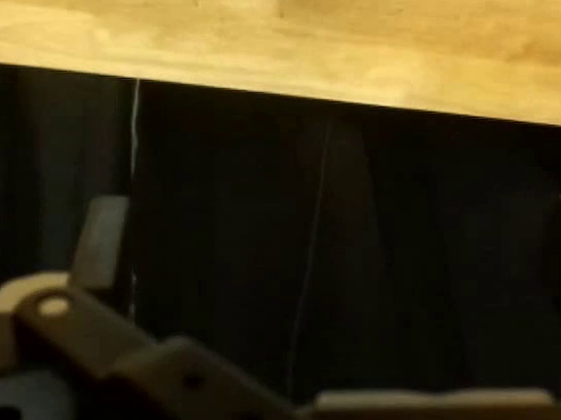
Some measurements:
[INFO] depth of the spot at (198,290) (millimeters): 700
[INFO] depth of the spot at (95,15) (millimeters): 602
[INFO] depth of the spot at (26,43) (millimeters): 629
